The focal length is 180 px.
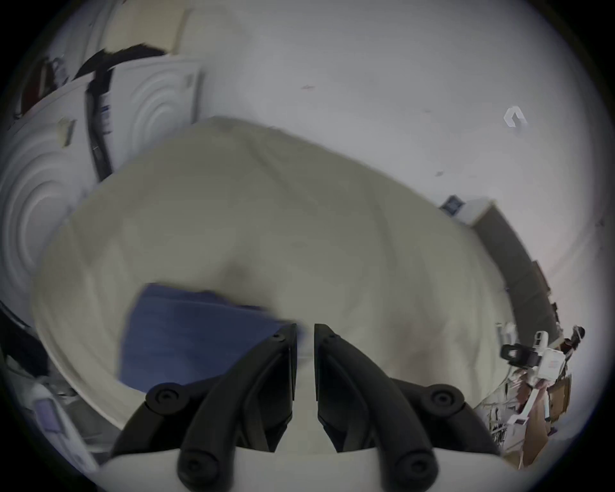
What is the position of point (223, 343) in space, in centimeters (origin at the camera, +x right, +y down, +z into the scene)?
(-12.5, 14.5, 22.8)

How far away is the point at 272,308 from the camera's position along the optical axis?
0.976ft

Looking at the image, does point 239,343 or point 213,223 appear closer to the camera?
point 239,343

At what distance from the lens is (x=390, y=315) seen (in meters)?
0.380

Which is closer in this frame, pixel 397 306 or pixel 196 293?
pixel 196 293

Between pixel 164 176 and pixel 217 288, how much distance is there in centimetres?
37.4

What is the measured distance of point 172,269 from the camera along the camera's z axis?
0.862ft

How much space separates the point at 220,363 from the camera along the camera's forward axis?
211 mm

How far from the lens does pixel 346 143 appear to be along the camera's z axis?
0.890 m

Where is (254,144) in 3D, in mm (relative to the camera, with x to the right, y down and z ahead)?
(-232, -442, 691)

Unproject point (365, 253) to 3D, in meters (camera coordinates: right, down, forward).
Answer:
(0.160, 0.019, 0.489)

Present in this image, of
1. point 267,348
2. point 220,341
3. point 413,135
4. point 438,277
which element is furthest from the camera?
point 413,135

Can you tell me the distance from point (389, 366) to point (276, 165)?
27.61 inches

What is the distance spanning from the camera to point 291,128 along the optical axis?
34.50 inches

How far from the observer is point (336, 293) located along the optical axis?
14.46 inches

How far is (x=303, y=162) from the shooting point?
731 millimetres

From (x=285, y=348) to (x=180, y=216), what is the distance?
384 millimetres

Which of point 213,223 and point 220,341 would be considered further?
point 213,223

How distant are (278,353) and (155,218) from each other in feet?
1.319

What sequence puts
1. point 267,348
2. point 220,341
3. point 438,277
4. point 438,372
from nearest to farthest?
point 267,348 < point 220,341 < point 438,372 < point 438,277

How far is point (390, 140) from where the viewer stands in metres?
0.829

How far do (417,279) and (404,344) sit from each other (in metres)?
0.252

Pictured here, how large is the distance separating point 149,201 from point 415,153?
122.8 centimetres
